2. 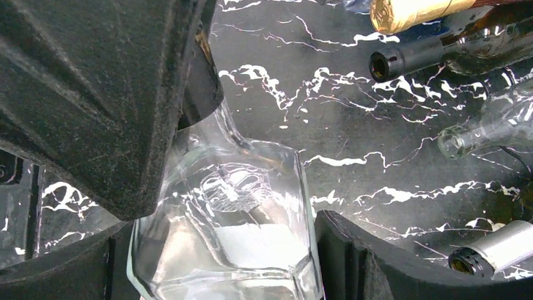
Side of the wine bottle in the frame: right.
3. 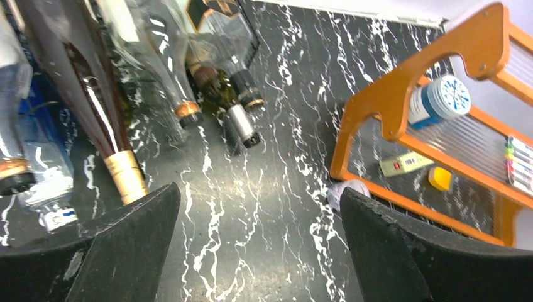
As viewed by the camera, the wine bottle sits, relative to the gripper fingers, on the left.
